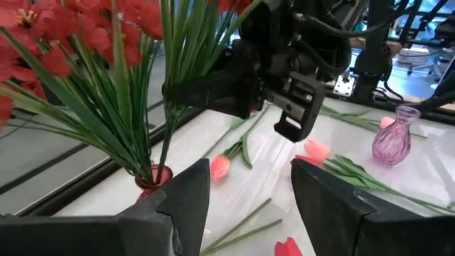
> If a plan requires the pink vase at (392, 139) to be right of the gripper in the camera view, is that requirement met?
yes
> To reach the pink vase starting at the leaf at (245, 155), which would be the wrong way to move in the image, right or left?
left
